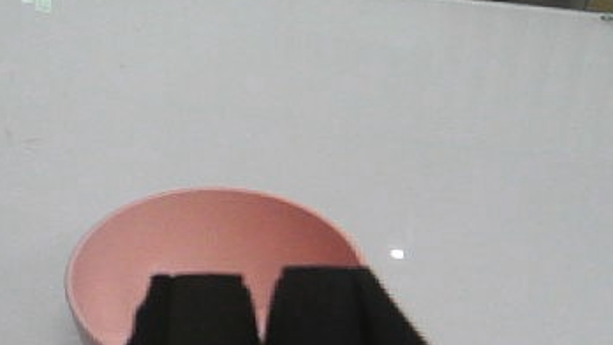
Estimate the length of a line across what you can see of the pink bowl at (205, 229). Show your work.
Real span ≈ 13.4 cm
Edge pixels: (70, 300), (337, 228)
Span in pixels = √((337 − 70)² + (300 − 228)²) = 277 px
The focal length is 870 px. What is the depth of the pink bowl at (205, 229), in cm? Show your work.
Distance = focal length × real span / span in pixels = 870 × 13.4 / 277 = 42.1 cm
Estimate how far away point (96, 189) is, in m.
0.55
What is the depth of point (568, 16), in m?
0.88
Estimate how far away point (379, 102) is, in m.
0.69
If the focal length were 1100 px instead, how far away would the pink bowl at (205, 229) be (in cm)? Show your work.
Distance = focal length × real span / span in pixels = 1100 × 13.4 / 277 = 53.2 cm
